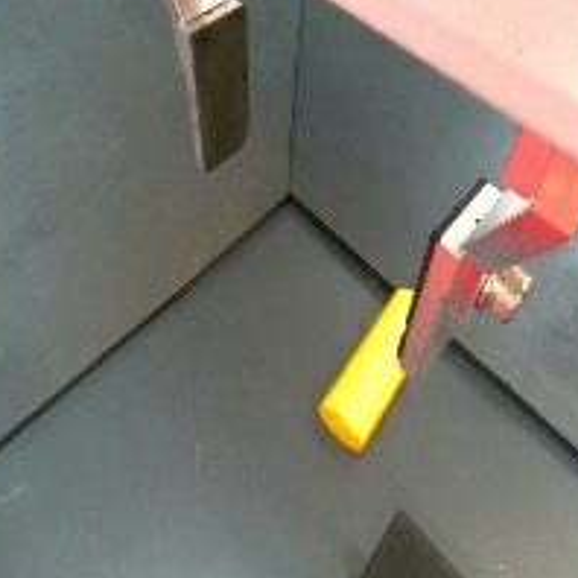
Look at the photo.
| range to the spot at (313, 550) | 269 mm |
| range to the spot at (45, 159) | 307 mm |
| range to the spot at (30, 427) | 303 mm |
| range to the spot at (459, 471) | 297 mm |
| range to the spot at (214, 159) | 184 mm |
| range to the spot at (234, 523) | 276 mm |
